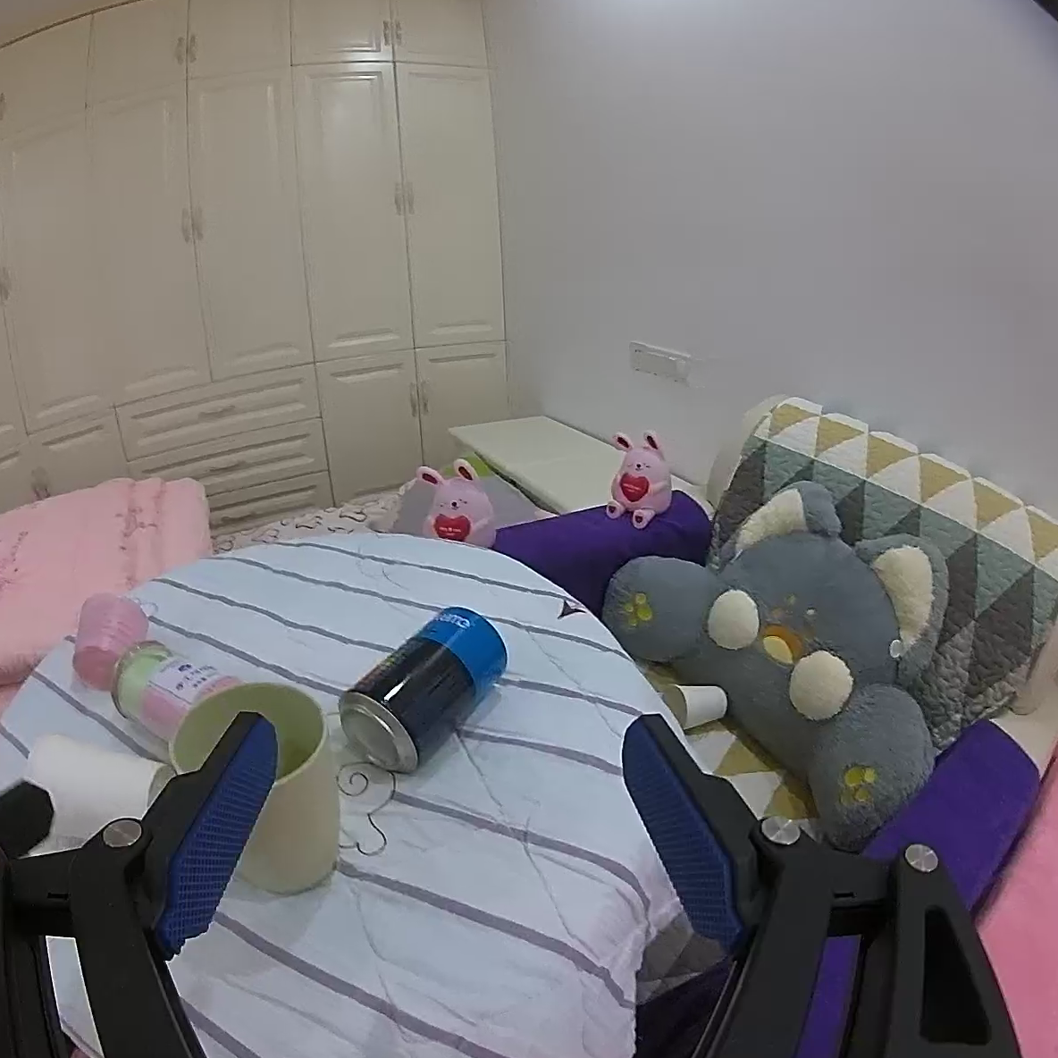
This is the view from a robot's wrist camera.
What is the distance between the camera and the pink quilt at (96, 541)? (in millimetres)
The estimated depth of the pink quilt at (96, 541) from the camera is 1104 millimetres.
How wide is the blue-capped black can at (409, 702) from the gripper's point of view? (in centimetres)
Edge to edge, the blue-capped black can at (409, 702) spans 5.9 centimetres.
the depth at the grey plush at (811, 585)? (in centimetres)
The grey plush at (811, 585) lies at roughly 64.8 centimetres from the camera.
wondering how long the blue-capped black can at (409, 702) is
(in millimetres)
Measured end to end, the blue-capped black can at (409, 702) is approximately 120 millimetres.
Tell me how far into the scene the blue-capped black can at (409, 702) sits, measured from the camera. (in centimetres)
The blue-capped black can at (409, 702) sits 31.9 centimetres from the camera.
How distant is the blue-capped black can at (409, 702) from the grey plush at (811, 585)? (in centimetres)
The grey plush at (811, 585) and the blue-capped black can at (409, 702) are 62.6 centimetres apart.
